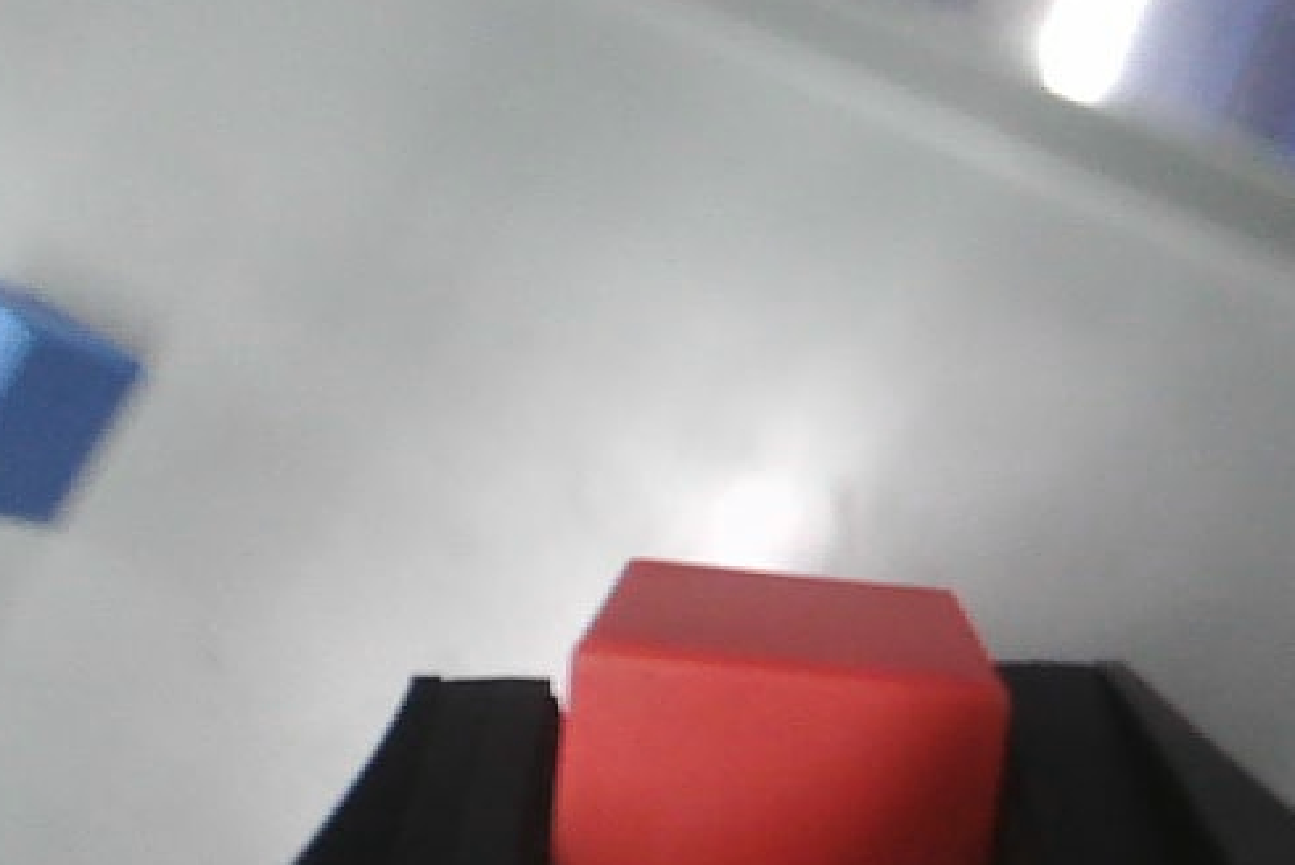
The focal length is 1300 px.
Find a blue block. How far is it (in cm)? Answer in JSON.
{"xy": [22, 390], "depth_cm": 21.9}
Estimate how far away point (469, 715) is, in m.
0.105
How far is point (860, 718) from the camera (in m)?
0.094
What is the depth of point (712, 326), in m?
0.237
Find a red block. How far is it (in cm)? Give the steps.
Pixel: (780, 773)
Opposite edges: (557, 809), (988, 852)
Apparent size = √((988 − 557)² + (852 − 809)²) = 433 px
Actual size ≈ 3.1 cm
Distance from the camera = focal length × actual size / apparent size = 1300 × 3.1 / 433 = 9.3 cm
